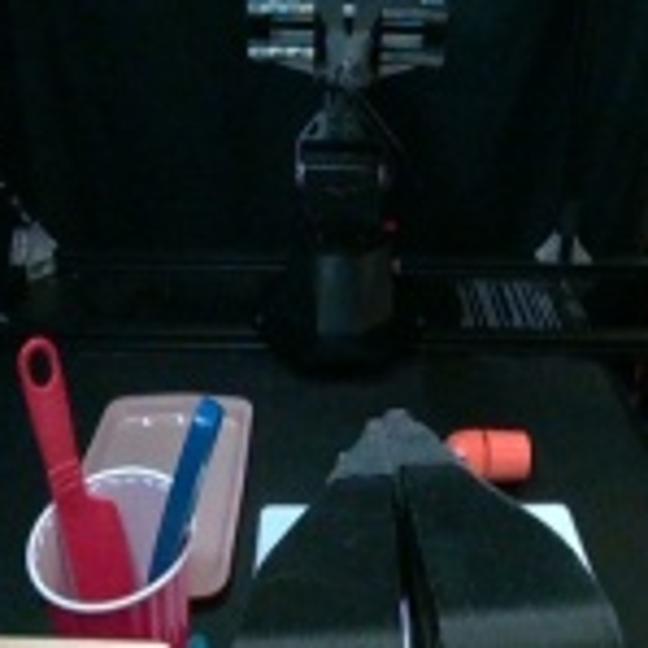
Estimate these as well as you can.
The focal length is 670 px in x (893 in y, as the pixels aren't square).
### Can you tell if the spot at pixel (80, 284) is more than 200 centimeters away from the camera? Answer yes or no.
no

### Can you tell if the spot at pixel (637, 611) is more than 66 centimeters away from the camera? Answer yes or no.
no

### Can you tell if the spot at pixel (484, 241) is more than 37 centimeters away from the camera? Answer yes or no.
yes

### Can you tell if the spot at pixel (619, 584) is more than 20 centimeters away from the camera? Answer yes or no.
yes

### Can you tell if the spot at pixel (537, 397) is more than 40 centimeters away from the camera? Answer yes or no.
yes

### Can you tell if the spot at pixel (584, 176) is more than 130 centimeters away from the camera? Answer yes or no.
no

